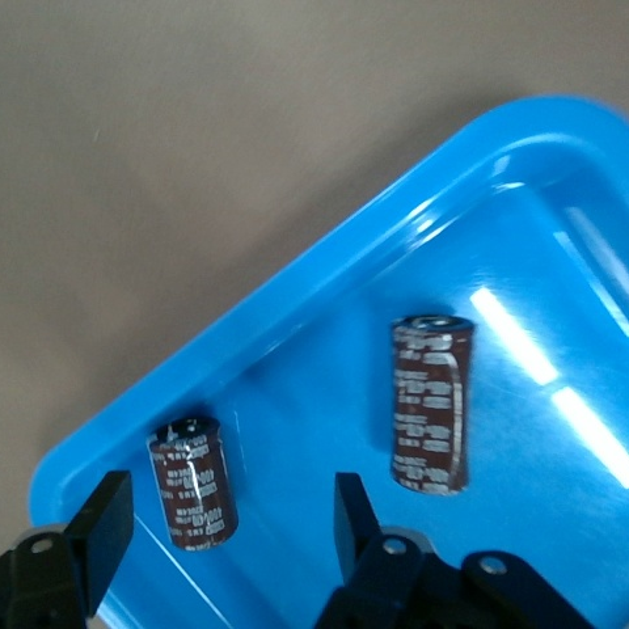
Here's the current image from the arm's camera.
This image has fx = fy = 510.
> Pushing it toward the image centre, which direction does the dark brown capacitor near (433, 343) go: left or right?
left
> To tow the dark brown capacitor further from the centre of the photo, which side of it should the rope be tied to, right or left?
right
